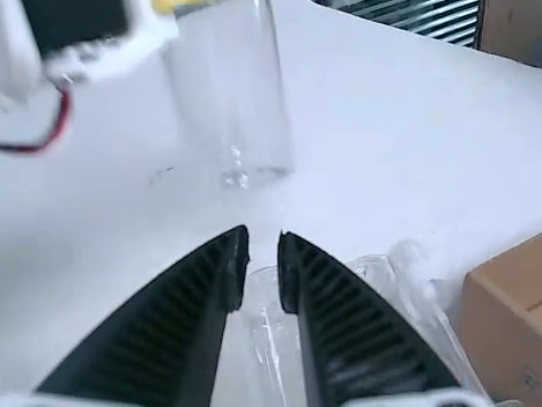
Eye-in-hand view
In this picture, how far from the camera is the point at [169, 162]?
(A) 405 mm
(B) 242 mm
A
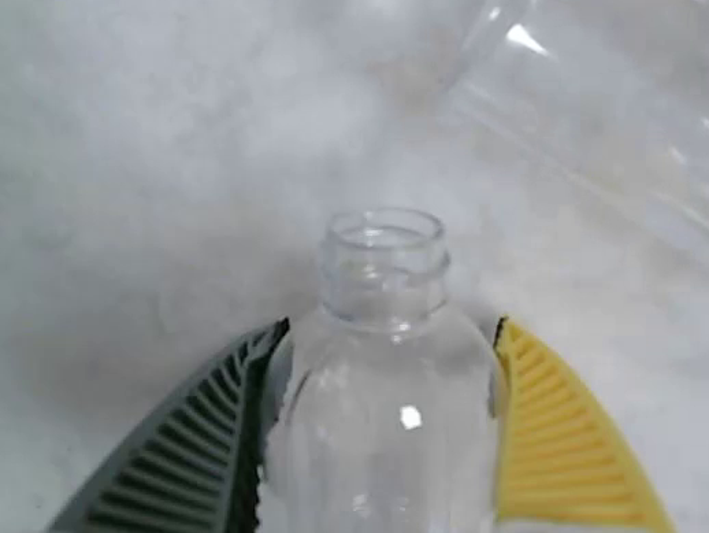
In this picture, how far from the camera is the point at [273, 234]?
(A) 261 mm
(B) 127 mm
B
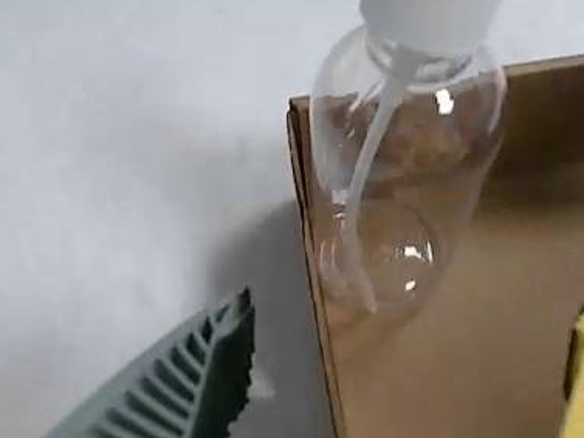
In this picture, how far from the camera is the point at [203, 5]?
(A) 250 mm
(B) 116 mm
A
